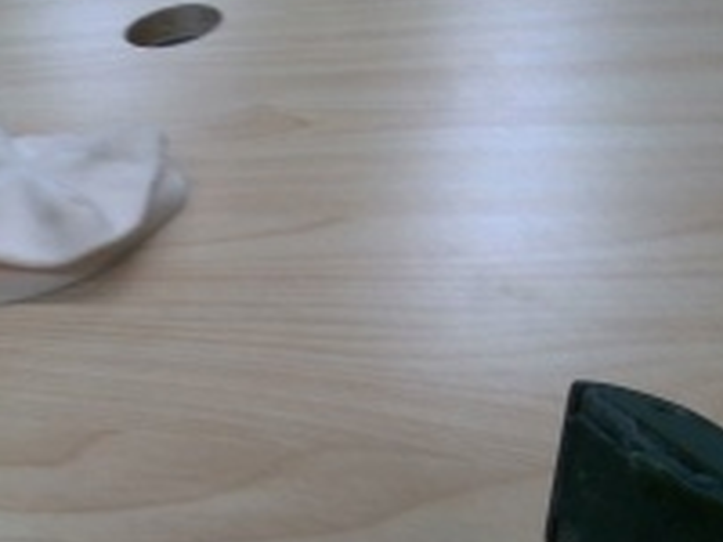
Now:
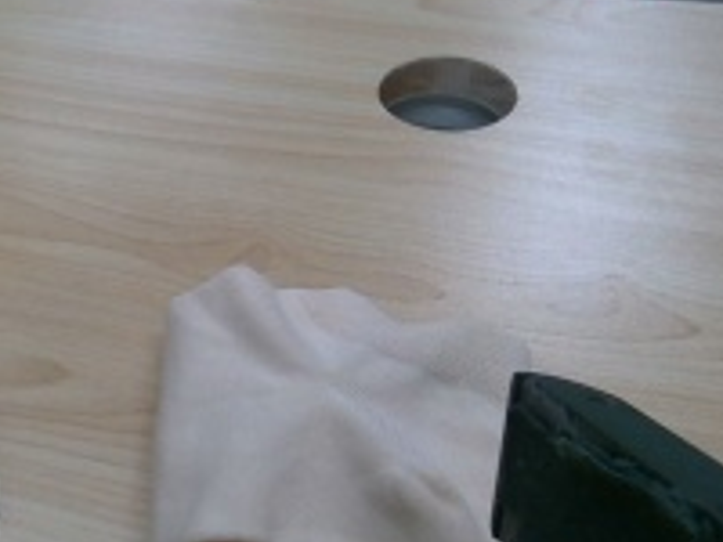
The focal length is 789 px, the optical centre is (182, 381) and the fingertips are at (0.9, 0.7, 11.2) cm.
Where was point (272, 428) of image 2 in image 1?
out of view
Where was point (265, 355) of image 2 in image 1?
out of view
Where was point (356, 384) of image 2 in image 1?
[44, 167]
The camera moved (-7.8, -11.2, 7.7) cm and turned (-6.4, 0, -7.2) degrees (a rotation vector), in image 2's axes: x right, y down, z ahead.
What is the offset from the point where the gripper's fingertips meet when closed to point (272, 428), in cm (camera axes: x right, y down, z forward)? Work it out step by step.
In image 1: out of view, so can't triangulate
Depth by eye ≈ 18.2 cm
Right of the camera = (x - centre x) × depth / focal length = (272 - 182) × 18.2 / 789 = 2.1 cm
Down from the camera = (y - centre y) × depth / focal length = (428 - 381) × 18.2 / 789 = 1.1 cm
From the fingertips = (right, down, depth) - fingertips = (2.1, 1.1, 18.2) - (0.9, 0.7, 11.2) = (1.2, 0.4, 7.0) cm
Between the fingers? no
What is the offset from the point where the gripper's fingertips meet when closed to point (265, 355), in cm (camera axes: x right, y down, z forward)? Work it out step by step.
In image 1: out of view, so can't triangulate
Depth by eye ≈ 19.9 cm
Right of the camera = (x - centre x) × depth / focal length = (265 - 182) × 19.9 / 789 = 2.1 cm
Down from the camera = (y - centre y) × depth / focal length = (355 - 381) × 19.9 / 789 = -0.7 cm
From the fingertips = (right, down, depth) - fingertips = (2.1, -0.7, 19.9) - (0.9, 0.7, 11.2) = (1.2, -1.4, 8.7) cm
Between the fingers? no
